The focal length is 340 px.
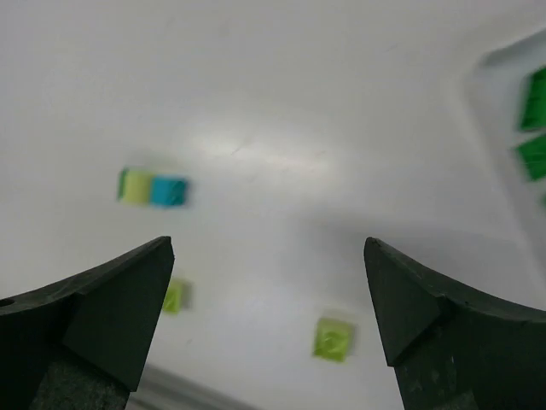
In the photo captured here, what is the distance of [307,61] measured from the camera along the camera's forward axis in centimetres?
31.8

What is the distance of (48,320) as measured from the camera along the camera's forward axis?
0.071 metres

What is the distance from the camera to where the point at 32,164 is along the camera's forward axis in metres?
0.401

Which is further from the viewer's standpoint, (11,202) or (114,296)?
(11,202)

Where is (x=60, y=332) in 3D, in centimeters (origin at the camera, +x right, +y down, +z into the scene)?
(-5.0, 2.9, 7.5)

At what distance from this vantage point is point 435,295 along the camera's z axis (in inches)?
3.28

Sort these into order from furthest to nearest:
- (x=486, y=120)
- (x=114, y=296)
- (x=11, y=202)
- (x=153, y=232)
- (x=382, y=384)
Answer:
(x=11, y=202) > (x=153, y=232) > (x=382, y=384) > (x=486, y=120) > (x=114, y=296)

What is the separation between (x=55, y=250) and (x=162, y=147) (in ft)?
0.632

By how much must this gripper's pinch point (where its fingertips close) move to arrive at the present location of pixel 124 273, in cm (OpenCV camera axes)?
(-4.3, 0.3, -4.5)

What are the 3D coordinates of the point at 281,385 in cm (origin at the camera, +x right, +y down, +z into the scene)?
(0.1, 19.1, 34.8)

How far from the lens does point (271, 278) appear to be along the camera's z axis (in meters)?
0.341

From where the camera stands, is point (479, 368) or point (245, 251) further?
point (245, 251)

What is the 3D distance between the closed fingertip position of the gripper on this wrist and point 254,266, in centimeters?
20.2

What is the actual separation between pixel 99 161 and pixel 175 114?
0.109m

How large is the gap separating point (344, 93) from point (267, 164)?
0.325 ft

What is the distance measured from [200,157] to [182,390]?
10.42 inches

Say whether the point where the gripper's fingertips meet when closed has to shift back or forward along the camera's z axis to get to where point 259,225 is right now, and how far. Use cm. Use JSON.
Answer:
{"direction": "forward", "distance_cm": 19.1}

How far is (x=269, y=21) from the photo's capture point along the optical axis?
12.74 inches

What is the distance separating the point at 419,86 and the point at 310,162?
0.119 metres

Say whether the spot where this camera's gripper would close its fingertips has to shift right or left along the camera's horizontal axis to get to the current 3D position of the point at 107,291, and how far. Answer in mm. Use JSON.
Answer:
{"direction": "left", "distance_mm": 44}

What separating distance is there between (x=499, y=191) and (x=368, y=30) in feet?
0.607

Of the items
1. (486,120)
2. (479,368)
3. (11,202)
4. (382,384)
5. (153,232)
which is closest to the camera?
(479,368)

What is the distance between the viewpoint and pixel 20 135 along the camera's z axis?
1.319 feet

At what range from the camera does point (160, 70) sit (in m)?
0.353

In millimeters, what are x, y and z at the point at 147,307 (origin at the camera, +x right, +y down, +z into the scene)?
(-49, 38, 122)

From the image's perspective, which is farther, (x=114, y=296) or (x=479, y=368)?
(x=114, y=296)

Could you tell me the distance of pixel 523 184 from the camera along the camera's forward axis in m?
0.282
